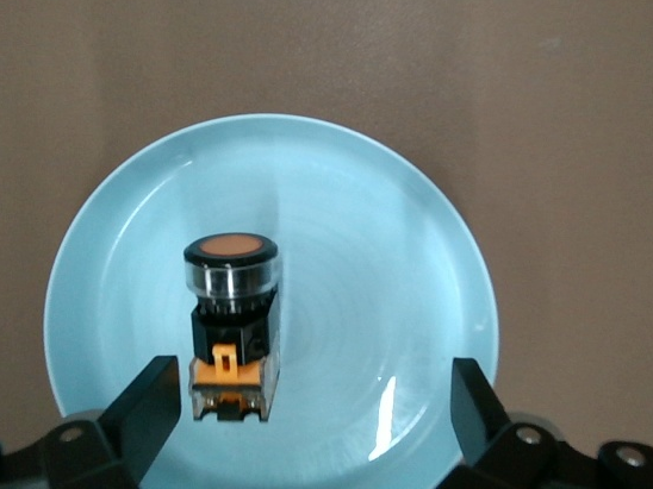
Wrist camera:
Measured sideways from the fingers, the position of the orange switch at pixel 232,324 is 3.1 cm to the left.
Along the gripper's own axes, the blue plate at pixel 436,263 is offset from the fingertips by 5.0 cm to the right, 3.5 cm up and 3.8 cm forward.
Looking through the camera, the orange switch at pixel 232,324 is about 17.0 cm away.
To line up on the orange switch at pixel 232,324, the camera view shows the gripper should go up.
